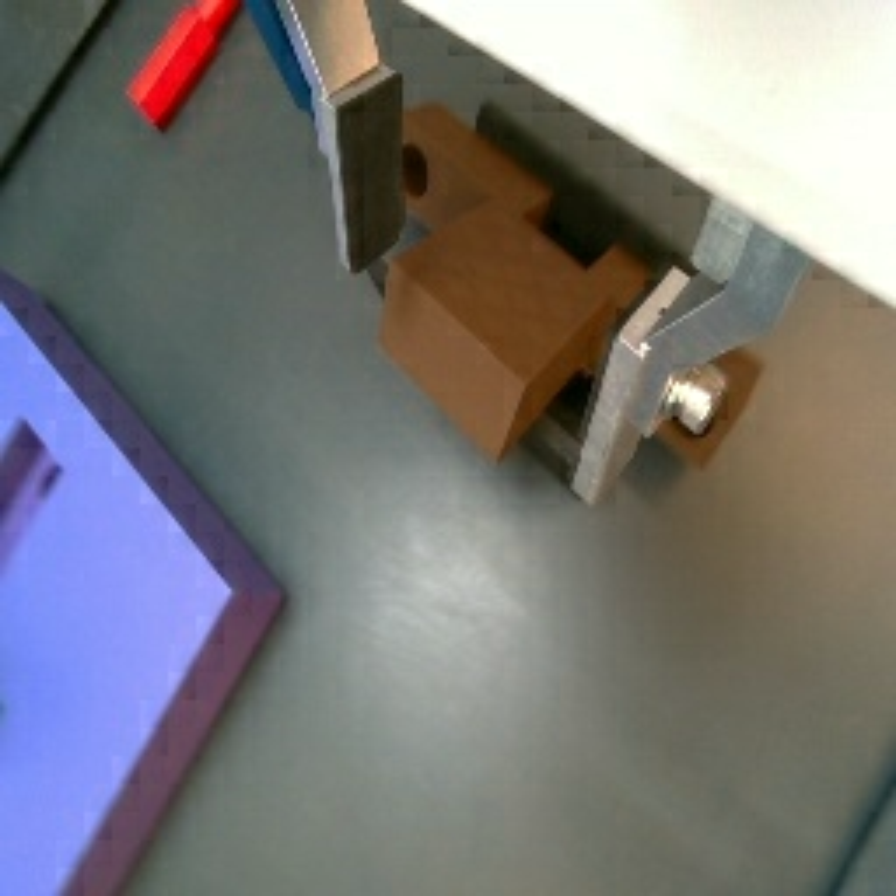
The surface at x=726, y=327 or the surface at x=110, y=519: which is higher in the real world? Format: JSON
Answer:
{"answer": "surface at x=726, y=327"}
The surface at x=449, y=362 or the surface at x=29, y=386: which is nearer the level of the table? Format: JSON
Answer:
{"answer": "surface at x=29, y=386"}
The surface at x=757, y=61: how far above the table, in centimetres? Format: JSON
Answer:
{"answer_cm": 20.8}
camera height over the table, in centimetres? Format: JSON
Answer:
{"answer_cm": 26.6}
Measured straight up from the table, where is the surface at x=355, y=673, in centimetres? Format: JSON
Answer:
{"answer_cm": 0.0}
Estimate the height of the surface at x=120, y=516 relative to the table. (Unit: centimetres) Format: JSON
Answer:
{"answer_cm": 5.4}
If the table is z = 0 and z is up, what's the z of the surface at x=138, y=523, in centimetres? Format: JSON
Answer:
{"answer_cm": 5.4}
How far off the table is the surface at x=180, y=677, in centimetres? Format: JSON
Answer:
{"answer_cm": 5.4}
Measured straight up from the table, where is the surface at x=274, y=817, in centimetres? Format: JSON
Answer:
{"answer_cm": 0.0}
